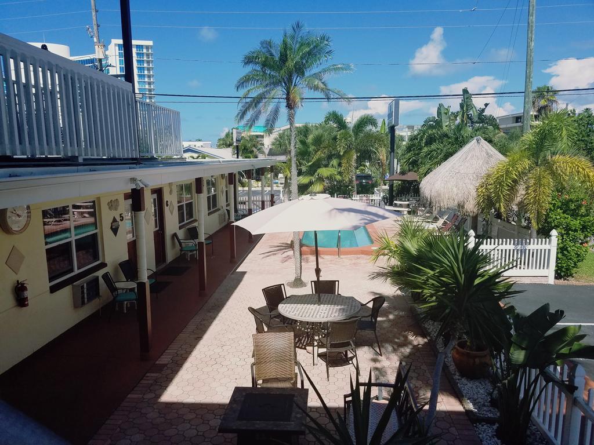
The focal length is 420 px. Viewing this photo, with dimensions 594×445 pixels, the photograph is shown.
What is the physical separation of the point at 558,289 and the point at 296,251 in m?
6.15

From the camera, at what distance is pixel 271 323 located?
714cm

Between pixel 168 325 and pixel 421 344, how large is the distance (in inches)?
175

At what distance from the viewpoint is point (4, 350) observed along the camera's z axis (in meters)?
5.74

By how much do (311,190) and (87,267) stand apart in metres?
15.5

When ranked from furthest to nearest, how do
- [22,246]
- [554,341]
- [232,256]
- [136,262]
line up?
[232,256], [136,262], [22,246], [554,341]

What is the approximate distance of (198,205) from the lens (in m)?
9.31

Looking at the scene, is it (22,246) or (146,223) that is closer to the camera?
(22,246)

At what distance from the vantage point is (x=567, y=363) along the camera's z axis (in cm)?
496

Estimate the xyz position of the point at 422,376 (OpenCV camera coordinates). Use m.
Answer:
(1.73, 2.14, 5.87)

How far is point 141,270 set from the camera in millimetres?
6180

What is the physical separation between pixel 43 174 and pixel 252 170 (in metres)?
13.0

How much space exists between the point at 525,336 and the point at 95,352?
5891 mm

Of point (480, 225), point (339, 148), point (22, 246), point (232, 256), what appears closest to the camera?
point (22, 246)

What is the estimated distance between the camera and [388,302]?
9.02m

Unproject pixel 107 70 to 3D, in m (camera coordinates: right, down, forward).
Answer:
(-7.37, -5.88, 16.47)

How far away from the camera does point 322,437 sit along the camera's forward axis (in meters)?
4.66

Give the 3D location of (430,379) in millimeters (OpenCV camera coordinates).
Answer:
(1830, 2147, 5812)

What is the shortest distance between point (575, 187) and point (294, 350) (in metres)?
9.01

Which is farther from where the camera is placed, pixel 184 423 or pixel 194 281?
pixel 194 281

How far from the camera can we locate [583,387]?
3.80m

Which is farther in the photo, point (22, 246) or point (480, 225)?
point (480, 225)

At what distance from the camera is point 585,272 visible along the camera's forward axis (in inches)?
459
